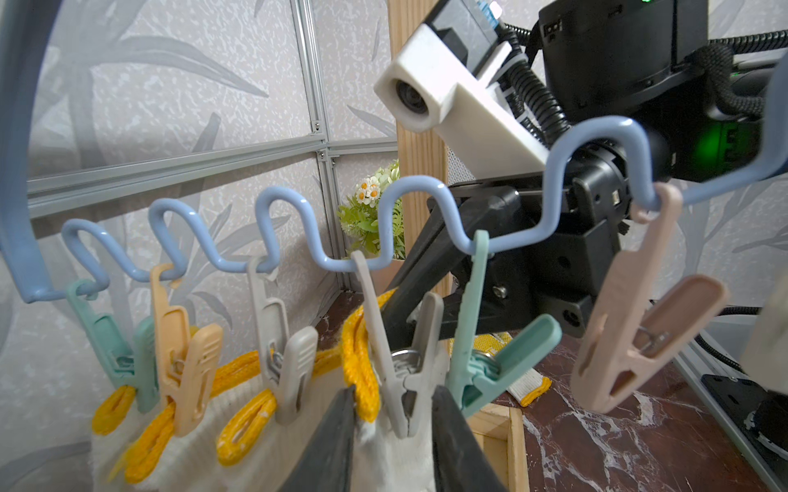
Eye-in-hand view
<question>How far must the arm move sideways so the gripper is aligned with the mint clip near (490, 362)?
A. 4.0 centimetres right B. 4.0 centimetres left</question>
<answer>A. 4.0 centimetres right</answer>
<question>Tell me the gap between the fingertips and the grey clip near (400, 383).</question>
<answer>1.5 centimetres</answer>
<question>Distance from the jaw tips to the mint clip near (490, 362) along the approach axis?</question>
<answer>1.8 centimetres</answer>
